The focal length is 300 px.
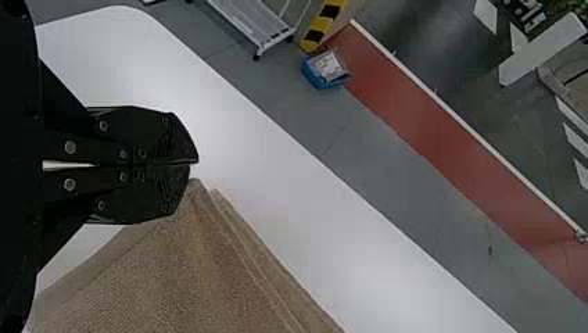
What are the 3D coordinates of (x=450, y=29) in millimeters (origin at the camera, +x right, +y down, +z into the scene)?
(2103, -1830, 4019)

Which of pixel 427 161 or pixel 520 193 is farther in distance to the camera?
pixel 520 193

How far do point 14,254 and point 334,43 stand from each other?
245.4 cm

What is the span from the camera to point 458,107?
2.834 meters

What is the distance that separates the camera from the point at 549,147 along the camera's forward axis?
3.506m

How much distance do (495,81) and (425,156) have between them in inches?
102.82

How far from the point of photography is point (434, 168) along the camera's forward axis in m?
2.084

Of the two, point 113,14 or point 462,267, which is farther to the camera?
point 462,267

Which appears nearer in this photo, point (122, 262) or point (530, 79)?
point (122, 262)

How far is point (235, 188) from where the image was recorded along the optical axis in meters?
0.338

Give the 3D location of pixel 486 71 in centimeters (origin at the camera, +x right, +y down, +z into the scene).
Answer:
(248.0, -121.4, 384.5)

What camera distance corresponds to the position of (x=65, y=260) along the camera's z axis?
0.773ft

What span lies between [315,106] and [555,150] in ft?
11.412

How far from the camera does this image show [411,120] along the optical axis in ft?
7.431

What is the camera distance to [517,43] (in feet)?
18.562

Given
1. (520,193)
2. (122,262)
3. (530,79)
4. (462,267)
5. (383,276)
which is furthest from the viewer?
(530,79)

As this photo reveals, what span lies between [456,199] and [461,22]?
3.727 m

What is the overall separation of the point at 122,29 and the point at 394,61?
265.7cm

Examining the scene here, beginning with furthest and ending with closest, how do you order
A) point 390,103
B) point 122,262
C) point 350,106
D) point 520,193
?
1. point 520,193
2. point 390,103
3. point 350,106
4. point 122,262

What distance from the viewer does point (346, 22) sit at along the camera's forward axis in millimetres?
2413

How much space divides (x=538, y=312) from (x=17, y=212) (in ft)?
8.241

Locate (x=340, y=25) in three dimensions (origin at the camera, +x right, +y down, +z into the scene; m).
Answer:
(0.348, -1.049, 2.246)

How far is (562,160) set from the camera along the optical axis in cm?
349.5
